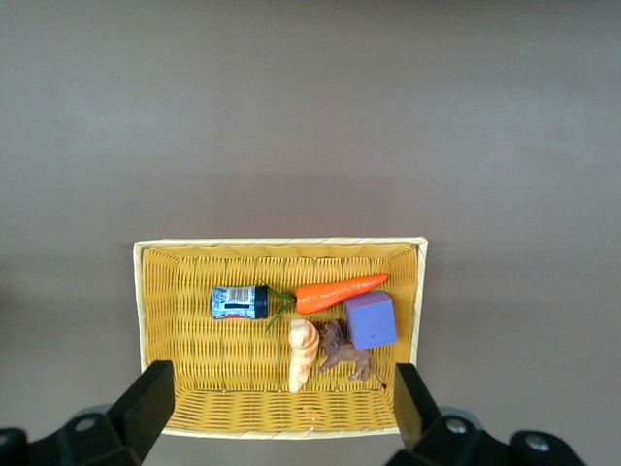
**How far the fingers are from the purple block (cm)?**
36.4 cm

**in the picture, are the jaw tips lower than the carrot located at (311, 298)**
yes

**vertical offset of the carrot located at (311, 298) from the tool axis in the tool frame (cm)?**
down 7.4 cm

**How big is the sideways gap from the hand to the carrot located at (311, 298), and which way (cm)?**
right 1.3 cm

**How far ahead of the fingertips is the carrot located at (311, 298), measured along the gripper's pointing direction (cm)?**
36.6 cm

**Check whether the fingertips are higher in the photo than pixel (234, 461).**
yes

